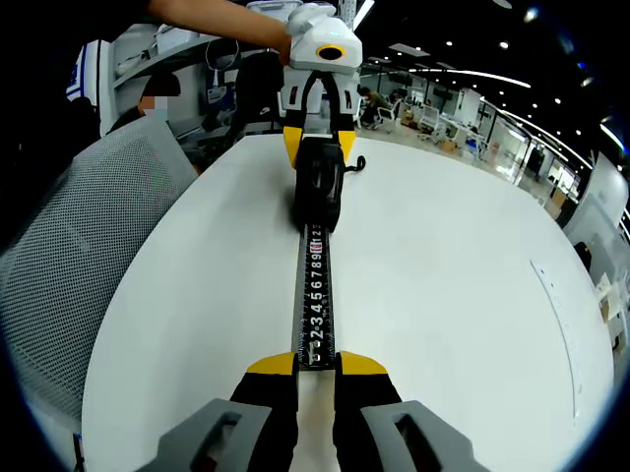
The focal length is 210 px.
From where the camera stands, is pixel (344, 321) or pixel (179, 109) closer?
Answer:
pixel (344, 321)
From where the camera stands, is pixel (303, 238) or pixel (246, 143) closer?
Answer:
pixel (303, 238)
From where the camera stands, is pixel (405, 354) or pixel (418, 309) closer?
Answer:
pixel (405, 354)
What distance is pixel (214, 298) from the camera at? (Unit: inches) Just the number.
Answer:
5.8
